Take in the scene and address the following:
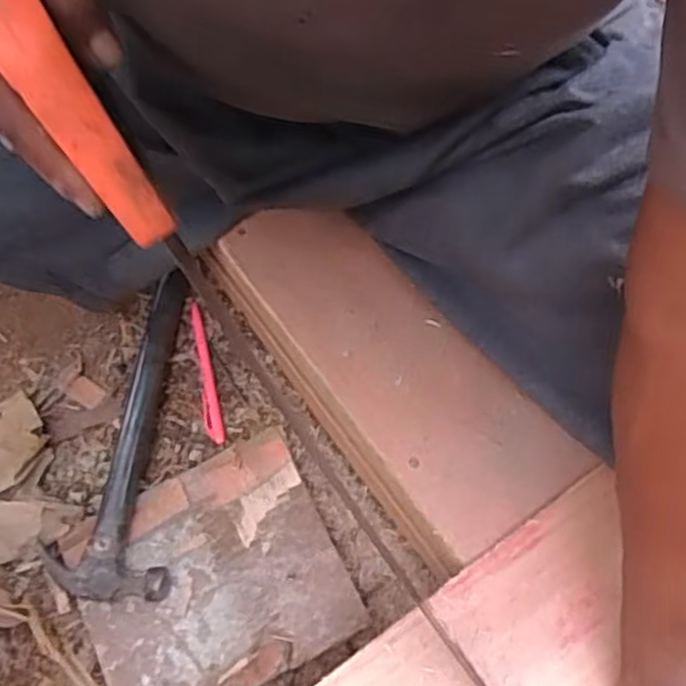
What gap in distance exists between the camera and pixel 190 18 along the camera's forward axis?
322 millimetres

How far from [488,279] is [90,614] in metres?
0.401

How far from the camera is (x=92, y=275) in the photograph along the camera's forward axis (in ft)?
1.833

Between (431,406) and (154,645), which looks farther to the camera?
(154,645)

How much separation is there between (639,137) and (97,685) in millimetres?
527

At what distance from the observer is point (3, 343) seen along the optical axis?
696 mm

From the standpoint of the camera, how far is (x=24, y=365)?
683mm

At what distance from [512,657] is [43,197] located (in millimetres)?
419

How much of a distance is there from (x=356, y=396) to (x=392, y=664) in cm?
17.3

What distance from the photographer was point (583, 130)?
1.271 feet

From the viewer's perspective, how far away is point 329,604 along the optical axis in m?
0.590

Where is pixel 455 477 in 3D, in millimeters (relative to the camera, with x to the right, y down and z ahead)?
(75, 90, 511)

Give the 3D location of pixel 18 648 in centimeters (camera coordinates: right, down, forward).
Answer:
(-25.3, 23.8, 60.1)

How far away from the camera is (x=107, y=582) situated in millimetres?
587

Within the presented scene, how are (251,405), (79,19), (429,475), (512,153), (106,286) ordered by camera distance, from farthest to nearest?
(251,405), (106,286), (429,475), (512,153), (79,19)

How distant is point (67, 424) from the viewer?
0.665 metres

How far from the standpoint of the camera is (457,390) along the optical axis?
53.3 cm

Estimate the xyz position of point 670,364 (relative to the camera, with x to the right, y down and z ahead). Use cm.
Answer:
(13.7, 0.9, 31.8)

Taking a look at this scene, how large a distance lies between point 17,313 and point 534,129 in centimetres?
51.2

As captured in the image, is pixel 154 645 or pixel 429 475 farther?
pixel 154 645

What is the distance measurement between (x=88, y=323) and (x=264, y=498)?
0.233 m

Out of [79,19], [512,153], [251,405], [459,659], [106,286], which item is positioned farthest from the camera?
[251,405]

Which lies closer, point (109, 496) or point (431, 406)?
point (431, 406)
